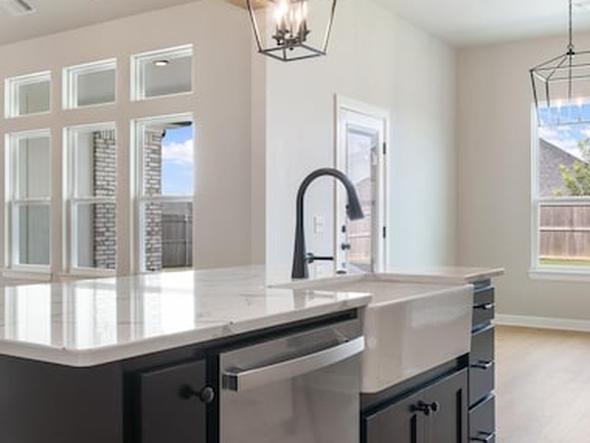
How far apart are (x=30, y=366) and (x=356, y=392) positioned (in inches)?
35.4

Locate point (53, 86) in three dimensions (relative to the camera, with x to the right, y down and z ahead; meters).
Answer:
(-2.39, -1.34, 6.58)

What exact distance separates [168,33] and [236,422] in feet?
15.9

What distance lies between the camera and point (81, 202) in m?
6.56

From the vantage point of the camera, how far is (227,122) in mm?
5333

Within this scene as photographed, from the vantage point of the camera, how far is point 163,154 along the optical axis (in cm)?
594

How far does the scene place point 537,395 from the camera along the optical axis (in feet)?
14.2

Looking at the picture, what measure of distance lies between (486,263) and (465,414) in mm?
5304

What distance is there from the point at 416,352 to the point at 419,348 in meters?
0.02

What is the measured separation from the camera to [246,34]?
17.2 feet

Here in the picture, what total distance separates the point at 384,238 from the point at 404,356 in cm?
420

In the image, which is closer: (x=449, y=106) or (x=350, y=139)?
(x=350, y=139)

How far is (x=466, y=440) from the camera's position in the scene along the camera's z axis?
2.54 meters

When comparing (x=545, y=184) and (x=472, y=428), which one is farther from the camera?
(x=545, y=184)

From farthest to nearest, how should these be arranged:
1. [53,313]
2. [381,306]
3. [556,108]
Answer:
1. [556,108]
2. [381,306]
3. [53,313]

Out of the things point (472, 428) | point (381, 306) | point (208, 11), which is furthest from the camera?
point (208, 11)

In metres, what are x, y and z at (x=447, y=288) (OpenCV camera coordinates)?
(0.58, 0.25, 2.53)

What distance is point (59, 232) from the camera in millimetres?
6537

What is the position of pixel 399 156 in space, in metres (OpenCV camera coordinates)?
(1.02, -0.63, 6.49)

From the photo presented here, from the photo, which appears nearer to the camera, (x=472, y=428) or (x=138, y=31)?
(x=472, y=428)

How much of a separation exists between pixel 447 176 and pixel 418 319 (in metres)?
5.59

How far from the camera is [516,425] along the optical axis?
369cm

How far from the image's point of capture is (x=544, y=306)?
23.4ft
